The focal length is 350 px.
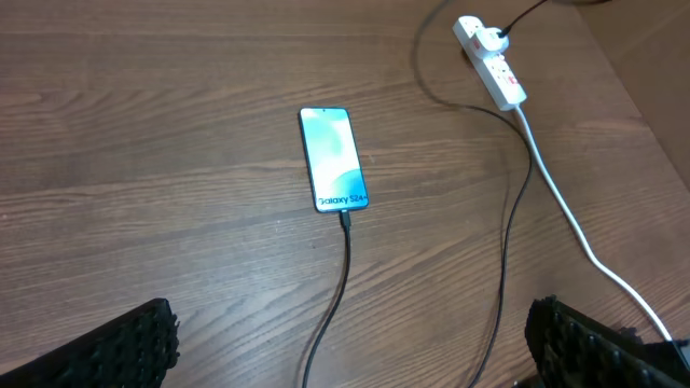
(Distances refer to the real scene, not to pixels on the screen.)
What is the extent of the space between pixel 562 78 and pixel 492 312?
0.579 metres

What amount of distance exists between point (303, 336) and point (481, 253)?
0.290m

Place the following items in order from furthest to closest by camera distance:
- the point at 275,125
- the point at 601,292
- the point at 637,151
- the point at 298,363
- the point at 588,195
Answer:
the point at 637,151 > the point at 588,195 > the point at 601,292 > the point at 275,125 > the point at 298,363

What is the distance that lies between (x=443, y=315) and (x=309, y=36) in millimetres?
472

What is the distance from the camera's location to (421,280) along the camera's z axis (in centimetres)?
47.5

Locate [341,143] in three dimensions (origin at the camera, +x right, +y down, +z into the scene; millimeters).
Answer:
(-7, -73, 503)

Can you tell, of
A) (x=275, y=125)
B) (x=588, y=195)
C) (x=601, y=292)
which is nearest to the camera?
(x=275, y=125)

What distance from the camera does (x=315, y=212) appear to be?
459 millimetres

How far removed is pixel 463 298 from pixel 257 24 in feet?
1.679

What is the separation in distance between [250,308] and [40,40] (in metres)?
0.413

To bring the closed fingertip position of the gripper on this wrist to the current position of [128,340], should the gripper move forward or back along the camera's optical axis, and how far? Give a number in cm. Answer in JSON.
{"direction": "back", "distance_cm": 1.7}

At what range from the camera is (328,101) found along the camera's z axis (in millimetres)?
533

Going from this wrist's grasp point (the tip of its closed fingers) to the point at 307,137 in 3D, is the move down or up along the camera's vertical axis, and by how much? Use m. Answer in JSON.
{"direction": "up", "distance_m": 0.113}

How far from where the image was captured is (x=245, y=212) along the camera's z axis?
42.8 centimetres

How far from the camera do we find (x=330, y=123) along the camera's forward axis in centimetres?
50.9

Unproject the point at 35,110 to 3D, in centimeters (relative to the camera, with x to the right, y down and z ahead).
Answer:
(-35.0, -9.5, 39.1)

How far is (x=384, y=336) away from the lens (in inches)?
16.92

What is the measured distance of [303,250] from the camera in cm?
43.6

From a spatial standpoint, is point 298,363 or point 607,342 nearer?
point 607,342

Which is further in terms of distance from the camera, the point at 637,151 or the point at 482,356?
the point at 637,151

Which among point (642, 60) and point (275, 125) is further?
point (642, 60)

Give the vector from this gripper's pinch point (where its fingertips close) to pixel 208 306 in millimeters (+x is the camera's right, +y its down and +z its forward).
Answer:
(-148, 87, 283)

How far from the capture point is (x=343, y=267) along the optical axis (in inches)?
17.51

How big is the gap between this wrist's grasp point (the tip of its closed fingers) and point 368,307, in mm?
358

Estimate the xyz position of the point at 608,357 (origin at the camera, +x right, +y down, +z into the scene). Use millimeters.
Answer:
(49, 30, 64)

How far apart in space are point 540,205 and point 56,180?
0.688 m

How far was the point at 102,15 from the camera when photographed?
462mm
